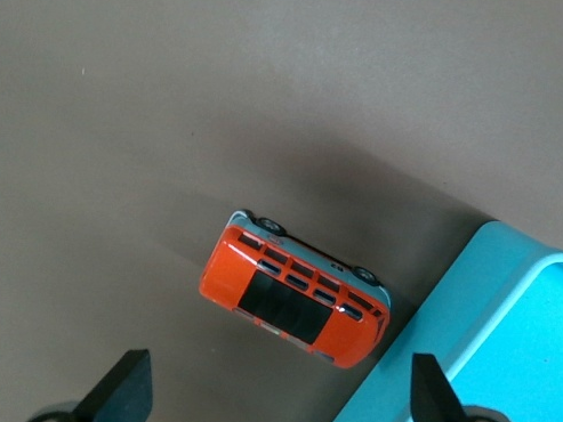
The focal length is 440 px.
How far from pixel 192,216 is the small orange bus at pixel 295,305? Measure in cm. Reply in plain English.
The real-world distance between the small orange bus at pixel 295,305 and pixel 192,216 is approximately 10.1cm.

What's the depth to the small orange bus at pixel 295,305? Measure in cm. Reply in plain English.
Along the camera's viewing axis, the small orange bus at pixel 295,305 is 25.6cm out.

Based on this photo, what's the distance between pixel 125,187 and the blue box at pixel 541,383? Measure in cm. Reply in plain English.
The Euclidean distance from pixel 125,187 to the blue box at pixel 541,383 measures 32.0cm.

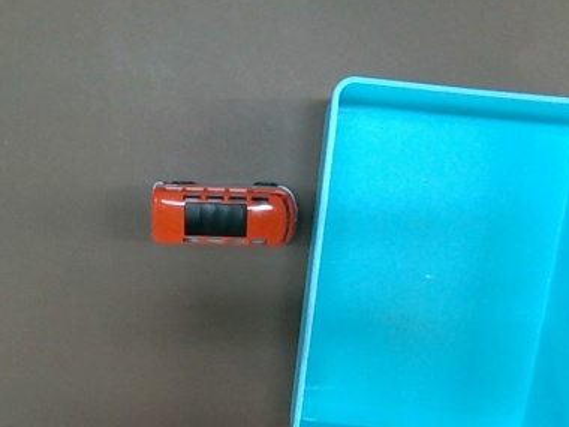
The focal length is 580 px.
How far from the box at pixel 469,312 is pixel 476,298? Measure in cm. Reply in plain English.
The real-world distance between pixel 476,298 and the box at pixel 469,312 is approximately 1.4cm.

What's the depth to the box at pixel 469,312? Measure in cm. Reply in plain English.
Along the camera's viewing axis, the box at pixel 469,312 is 53.9cm out.

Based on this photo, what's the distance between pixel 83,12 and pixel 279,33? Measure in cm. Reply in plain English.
The Euclidean distance from pixel 83,12 to pixel 279,33 measures 16.7cm.

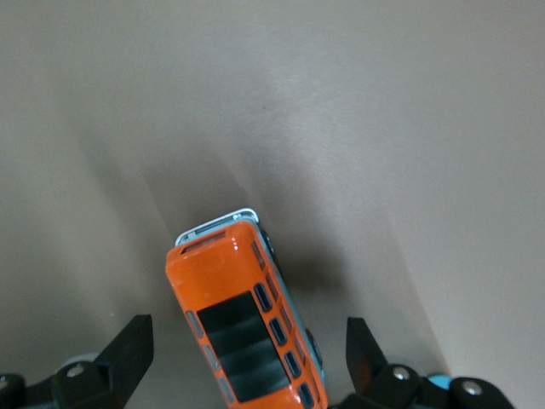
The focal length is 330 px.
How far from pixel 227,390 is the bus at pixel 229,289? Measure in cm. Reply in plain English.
The real-world distance between the bus at pixel 229,289 and pixel 227,390 is approximately 5.0cm.

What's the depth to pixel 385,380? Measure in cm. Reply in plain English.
Along the camera's viewing axis, pixel 385,380 is 10.2cm out.

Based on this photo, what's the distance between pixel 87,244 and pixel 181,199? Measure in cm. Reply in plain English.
The Euclidean distance from pixel 87,244 to pixel 181,199 measures 6.5cm.

